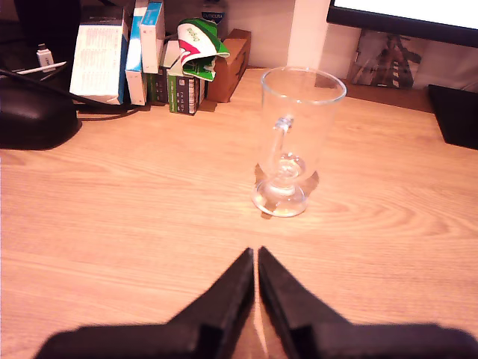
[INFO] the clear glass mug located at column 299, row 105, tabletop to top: 4.4 inches
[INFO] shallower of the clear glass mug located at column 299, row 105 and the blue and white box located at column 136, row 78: The clear glass mug
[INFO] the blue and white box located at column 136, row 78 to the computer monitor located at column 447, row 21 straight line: 14.0 inches
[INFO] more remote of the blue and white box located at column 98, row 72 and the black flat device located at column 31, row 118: The blue and white box
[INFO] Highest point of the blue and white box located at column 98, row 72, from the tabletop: 3.2 inches
